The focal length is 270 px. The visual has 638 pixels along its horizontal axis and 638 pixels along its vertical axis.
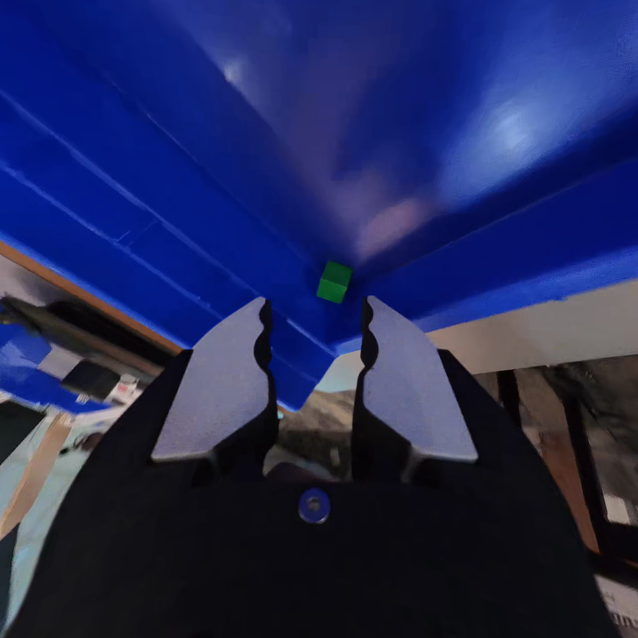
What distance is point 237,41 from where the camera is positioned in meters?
0.118

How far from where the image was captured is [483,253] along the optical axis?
138mm

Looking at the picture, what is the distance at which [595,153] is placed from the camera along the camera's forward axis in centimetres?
11.1

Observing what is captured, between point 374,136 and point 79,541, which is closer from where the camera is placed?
point 79,541

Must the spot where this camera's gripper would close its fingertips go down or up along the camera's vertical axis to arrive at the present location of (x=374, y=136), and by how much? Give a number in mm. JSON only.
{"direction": "up", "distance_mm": 79}

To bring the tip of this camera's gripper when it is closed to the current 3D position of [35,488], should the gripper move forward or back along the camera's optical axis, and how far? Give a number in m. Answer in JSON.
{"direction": "forward", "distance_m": 0.472}

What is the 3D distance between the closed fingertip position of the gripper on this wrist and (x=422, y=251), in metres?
0.079

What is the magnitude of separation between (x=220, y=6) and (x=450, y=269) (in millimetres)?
158

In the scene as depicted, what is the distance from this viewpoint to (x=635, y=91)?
0.095 meters

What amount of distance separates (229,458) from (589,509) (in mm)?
1594

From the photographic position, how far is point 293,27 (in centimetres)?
11.0

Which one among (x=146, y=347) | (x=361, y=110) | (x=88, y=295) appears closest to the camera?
(x=361, y=110)

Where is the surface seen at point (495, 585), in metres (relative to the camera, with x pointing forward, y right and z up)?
(0.040, 0.027, -0.040)

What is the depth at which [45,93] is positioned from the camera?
0.127 metres

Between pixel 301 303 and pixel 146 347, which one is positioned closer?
pixel 301 303

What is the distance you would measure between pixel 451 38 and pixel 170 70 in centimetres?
13.0

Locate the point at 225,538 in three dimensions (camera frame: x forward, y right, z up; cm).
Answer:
(4.5, -1.6, -3.7)

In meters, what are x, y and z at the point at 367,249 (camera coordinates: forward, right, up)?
(0.181, 0.033, 0.047)

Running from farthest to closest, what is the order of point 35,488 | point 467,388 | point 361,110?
point 35,488 > point 361,110 > point 467,388

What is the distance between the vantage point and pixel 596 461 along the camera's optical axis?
181.4cm

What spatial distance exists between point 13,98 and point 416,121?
180 mm

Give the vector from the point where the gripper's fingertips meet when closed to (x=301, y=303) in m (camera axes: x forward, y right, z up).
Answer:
(0.052, -0.012, 0.001)

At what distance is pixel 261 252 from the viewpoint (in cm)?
18.3

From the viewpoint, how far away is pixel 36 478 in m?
0.596

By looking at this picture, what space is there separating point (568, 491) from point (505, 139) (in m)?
1.934

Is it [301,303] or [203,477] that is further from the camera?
[301,303]

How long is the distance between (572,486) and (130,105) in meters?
2.057
